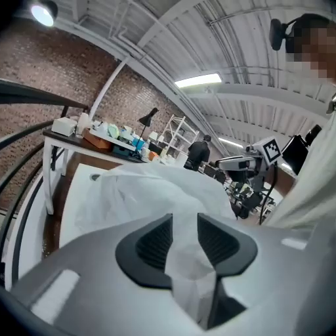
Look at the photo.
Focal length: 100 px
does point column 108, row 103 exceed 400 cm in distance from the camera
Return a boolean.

false

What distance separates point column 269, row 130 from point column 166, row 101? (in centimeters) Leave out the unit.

344.1

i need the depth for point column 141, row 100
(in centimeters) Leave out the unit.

252.9

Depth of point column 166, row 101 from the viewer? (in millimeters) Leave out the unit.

2891

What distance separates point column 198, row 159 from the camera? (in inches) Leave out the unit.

73.8

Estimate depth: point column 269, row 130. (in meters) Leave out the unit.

2.007

